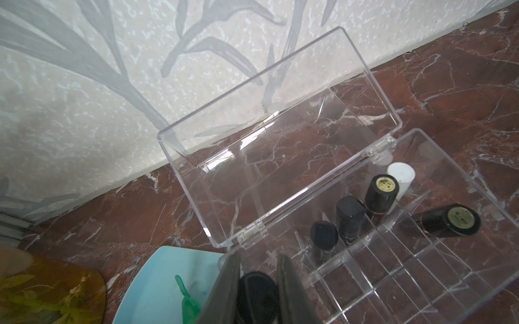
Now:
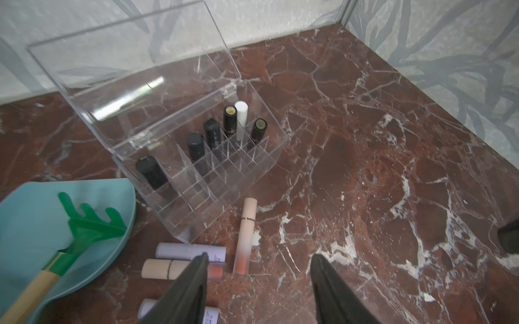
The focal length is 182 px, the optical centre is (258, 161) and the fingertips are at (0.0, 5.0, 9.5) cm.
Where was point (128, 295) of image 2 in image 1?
out of view
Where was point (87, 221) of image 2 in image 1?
[194, 304]
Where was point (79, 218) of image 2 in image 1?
[189, 299]
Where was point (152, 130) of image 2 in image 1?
[264, 219]
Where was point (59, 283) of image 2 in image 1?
out of view
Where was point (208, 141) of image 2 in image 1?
[341, 230]
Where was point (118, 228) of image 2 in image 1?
out of view
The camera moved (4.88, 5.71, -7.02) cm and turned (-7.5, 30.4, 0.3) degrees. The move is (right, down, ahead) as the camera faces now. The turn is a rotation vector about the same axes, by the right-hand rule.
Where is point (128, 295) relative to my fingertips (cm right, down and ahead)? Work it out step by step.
Same point in image 1: out of view, so can't triangulate
Estimated depth ≈ 20.3 cm
Right of the camera ≈ -14.5 cm
Down from the camera ≈ 14.1 cm
From the fingertips = (right, down, depth) - fingertips = (-14.5, 14.1, 20.3) - (0.0, 5.0, 9.5) = (-14.5, 9.1, 10.8) cm
Would closing now pinch that exact spot? no
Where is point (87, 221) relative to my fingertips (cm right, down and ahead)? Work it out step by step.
Same point in image 1: (194, 304)
Lens distortion: small
Without the rotation = (194, 304) rotated by (7.5, -30.4, -0.3) degrees = (63, 318)
Disparity in y = 318 - 221 = 97 px
Pixels from centre = 318 - 161 = 157 px
Depth = (focal length · move down - pixels from centre · move ahead) / disparity = (182 · 5.71 - 157 · (-7.02)) / 97 = (1039.22 - (-1102.14)) / 97 = 2141.36 / 97 = 22.1 cm
Right of the camera ≈ -20.8 cm
Down from the camera ≈ 6.9 cm
From the fingertips = (right, down, depth) - fingertips = (-20.8, 6.9, 22.1) - (0.0, 5.0, 9.5) = (-20.8, 1.9, 12.6) cm
Would closing now pinch that exact spot? no
